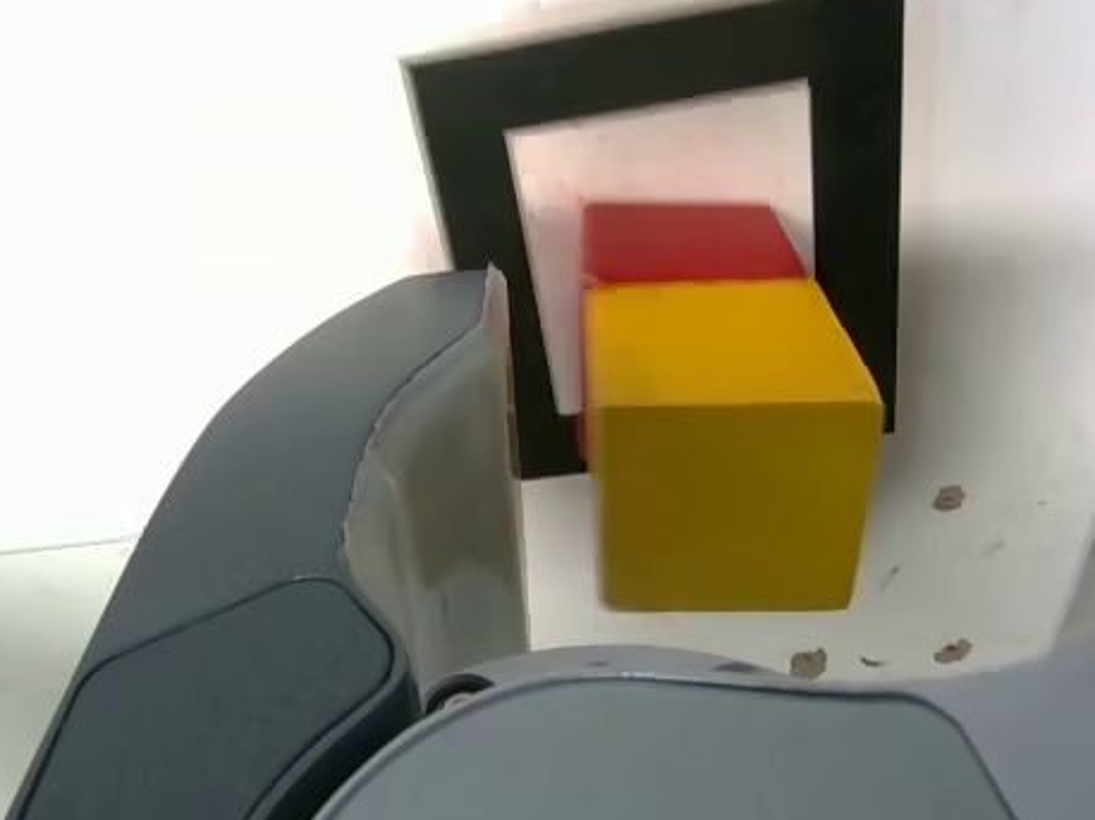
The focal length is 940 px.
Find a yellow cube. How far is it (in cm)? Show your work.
Pixel: (728, 438)
Edges: (590, 452), (877, 442)
Apparent span = √((877 − 590)² + (452 − 442)²) = 287 px
Actual span ≈ 4.1 cm
Depth = focal length × actual span / apparent span = 940 × 4.1 / 287 = 13.4 cm
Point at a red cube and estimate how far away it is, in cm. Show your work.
Pixel: (687, 242)
Edges: (583, 255), (779, 229)
Apparent span = √((779 − 583)² + (255 − 229)²) = 198 px
Actual span ≈ 4.0 cm
Depth = focal length × actual span / apparent span = 940 × 4.0 / 198 = 19.0 cm
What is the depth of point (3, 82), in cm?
19.4
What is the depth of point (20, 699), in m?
0.291
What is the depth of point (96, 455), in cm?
24.1
